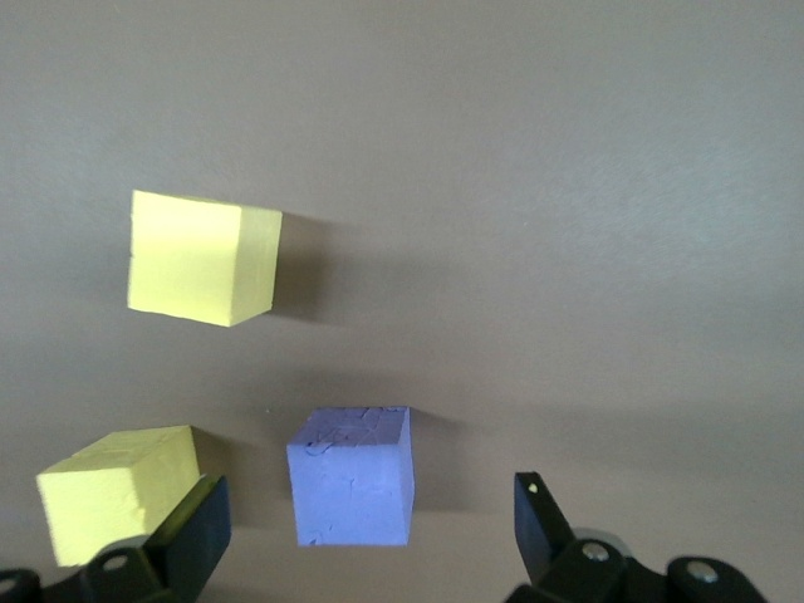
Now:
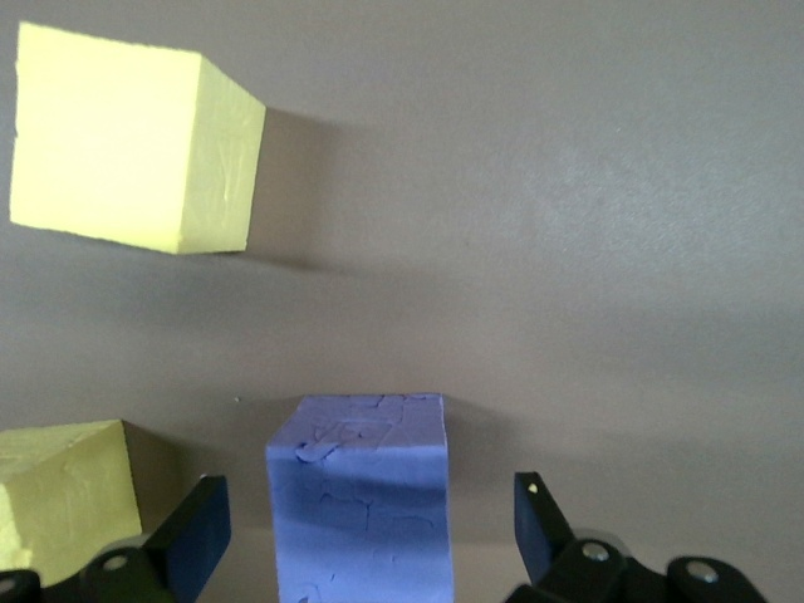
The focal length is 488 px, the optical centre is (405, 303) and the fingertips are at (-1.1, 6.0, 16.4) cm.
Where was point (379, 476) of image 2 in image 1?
[357, 464]
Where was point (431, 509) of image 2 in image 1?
[391, 485]
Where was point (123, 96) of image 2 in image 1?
[195, 232]
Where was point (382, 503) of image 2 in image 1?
[360, 480]
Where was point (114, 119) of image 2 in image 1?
[190, 246]
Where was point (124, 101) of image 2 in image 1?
[196, 235]
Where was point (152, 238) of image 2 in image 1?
[214, 317]
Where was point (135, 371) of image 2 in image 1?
[199, 392]
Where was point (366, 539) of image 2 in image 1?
[350, 503]
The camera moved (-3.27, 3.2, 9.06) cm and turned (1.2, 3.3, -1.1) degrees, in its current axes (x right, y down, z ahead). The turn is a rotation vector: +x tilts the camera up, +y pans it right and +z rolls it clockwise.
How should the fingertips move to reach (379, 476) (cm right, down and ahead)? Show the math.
In image 1: (357, 464)
Lens distortion: small
Without the rotation = (357, 464) rotated by (-1.2, -3.3, 1.1) degrees = (325, 475)
Parallax in x = 325 - 379 = -54 px
Pixels from centre = 325 - 405 = -80 px
Depth = (focal length * move right - pixels from centre * move ahead) / parallax = (488 * (-3.27) - (-80) * 9.06) / (-54) = (-1595.76 - (-724.8)) / (-54) = -870.96 / (-54) = 16.1 cm
Right of the camera = (x - centre x) * depth / focal length = (379 - 405) * 16.1 / 488 = -0.9 cm
Down from the camera = (y - centre y) * depth / focal length = (476 - 303) * 16.1 / 488 = 5.7 cm
From the fingertips = (right, down, depth) - fingertips = (-0.9, 5.7, 16.1) - (-1.1, 6.0, 16.4) = (0.2, -0.3, -0.3) cm
Between the fingers? yes
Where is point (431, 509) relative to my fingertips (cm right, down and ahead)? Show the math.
In image 1: (391, 485)
Lens distortion: small
Without the rotation = (391, 485) rotated by (-1.2, -3.3, 1.1) degrees = (359, 497)
Parallax in x = 359 - 431 = -72 px
Pixels from centre = 359 - 405 = -46 px
Depth = (focal length * move right - pixels from centre * move ahead) / parallax = (488 * (-3.27) - (-46) * 9.06) / (-72) = (-1595.76 - (-416.76)) / (-72) = -1179 / (-72) = 16.4 cm
Right of the camera = (x - centre x) * depth / focal length = (431 - 405) * 16.4 / 488 = 0.9 cm
Down from the camera = (y - centre y) * depth / focal length = (509 - 303) * 16.4 / 488 = 6.9 cm
From the fingertips = (right, down, depth) - fingertips = (0.9, 6.9, 16.4) - (-1.1, 6.0, 16.4) = (2.0, 0.9, 0.0) cm
Between the fingers? maybe
